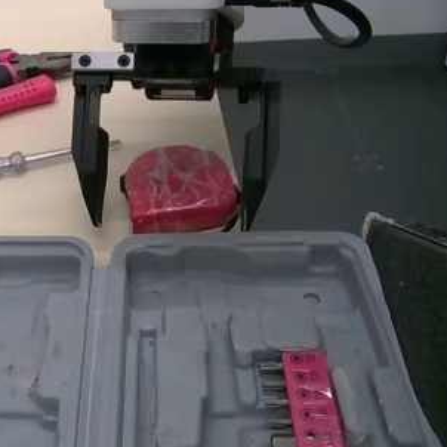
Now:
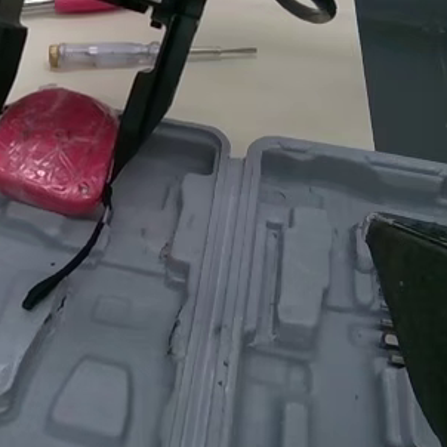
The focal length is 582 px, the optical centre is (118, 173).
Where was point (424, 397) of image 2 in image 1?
on the gripper
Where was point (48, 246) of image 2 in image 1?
out of view
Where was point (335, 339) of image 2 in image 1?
out of view
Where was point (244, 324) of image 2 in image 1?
out of view
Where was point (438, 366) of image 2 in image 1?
on the gripper
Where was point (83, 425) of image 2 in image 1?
out of view
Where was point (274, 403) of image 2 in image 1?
out of view
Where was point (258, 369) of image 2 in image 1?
out of view
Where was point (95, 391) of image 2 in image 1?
out of view
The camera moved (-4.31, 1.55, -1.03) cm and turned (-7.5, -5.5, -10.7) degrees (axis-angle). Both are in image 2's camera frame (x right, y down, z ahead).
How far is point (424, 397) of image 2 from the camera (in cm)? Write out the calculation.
In image 1: it moves with the camera, so can't triangulate
Depth by eye ~ 8.3 cm
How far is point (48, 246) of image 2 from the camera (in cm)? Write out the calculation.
In image 1: out of view, so can't triangulate
Depth by eye ~ 25.0 cm
